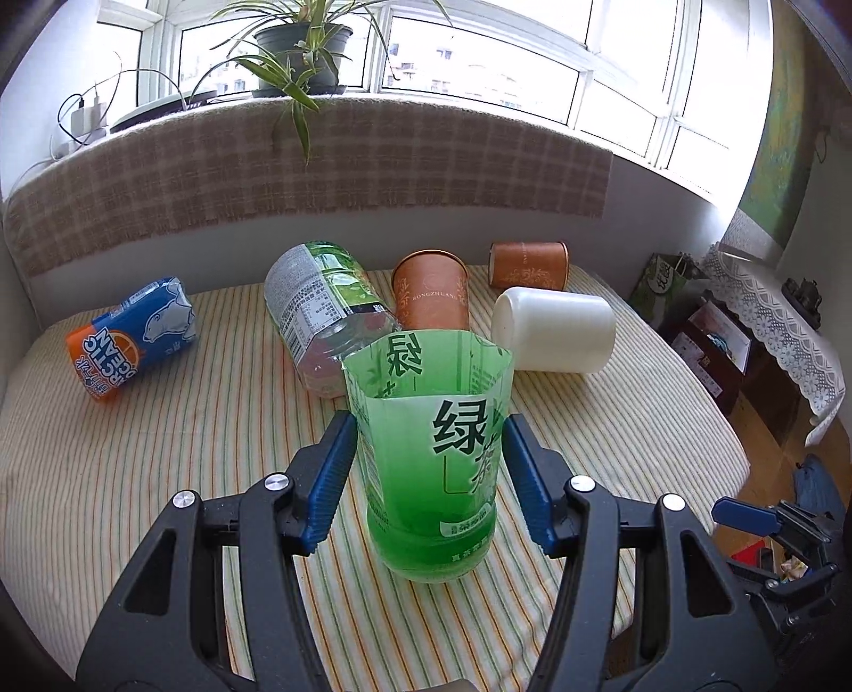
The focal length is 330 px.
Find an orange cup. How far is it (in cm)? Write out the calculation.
Position in the image: (430, 282)
Opposite edges: (394, 291), (467, 289)
Size in the image = sqrt((467 - 394)^2 + (291 - 289)^2) = 73 px
True size ≈ 6.3 cm
Depth = focal length * true size / size in the image = 330 * 6.3 / 73 = 28.5 cm
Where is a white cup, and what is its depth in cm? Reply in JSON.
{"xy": [551, 330], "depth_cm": 24.8}
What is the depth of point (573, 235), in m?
0.518
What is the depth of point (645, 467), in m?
0.221
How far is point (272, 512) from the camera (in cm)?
6.5
